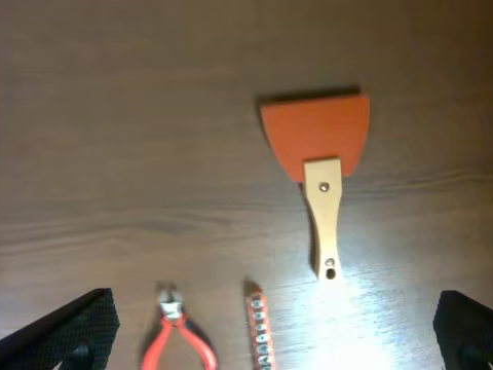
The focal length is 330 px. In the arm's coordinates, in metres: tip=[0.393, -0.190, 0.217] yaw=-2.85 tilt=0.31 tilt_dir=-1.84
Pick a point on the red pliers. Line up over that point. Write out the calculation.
Red pliers: pixel (174, 315)
Going straight down, the gripper lands at: (233, 182)
Offset right in the picture: about -0.059 m
Offset up in the picture: about -0.126 m
Picture right, in the arm's axes = (cos(yaw), sin(yaw)) = (cos(-2.85), sin(-2.85)) = (-0.958, -0.287)
Picture up, in the arm's axes = (-sin(yaw), cos(yaw)) = (0.287, -0.958)
Move = offset right * picture right + offset up * picture up = -0.059 * (-0.958, -0.287) + (-0.126) * (0.287, -0.958) = (0.020, 0.138) m
Target = tip + move = (0.393, -0.190) + (0.020, 0.138) = (0.413, -0.052) m
Length of the move = sqrt(0.020^2 + 0.138^2) = 0.139 m
Lined up before moving (within 0.02 m)? 0.139 >= 0.02, so no
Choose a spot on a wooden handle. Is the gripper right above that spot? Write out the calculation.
Wooden handle: pixel (321, 170)
Going straight down, the gripper lands at: (233, 182)
Offset right in the picture: about 0.079 m
Offset up in the picture: about 0.013 m
Picture right, in the arm's axes = (cos(yaw), sin(yaw)) = (cos(-2.85), sin(-2.85)) = (-0.958, -0.287)
Picture up, in the arm's axes = (-sin(yaw), cos(yaw)) = (0.287, -0.958)
Move = offset right * picture right + offset up * picture up = 0.079 * (-0.958, -0.287) + 0.013 * (0.287, -0.958) = (-0.072, -0.035) m
Target = tip + move = (0.393, -0.190) + (-0.072, -0.035) = (0.321, -0.225) m
Length of the move = sqrt((-0.072)^2 + (-0.035)^2) = 0.080 m
Lined up (within 0.02 m)? 0.080 >= 0.02, so no
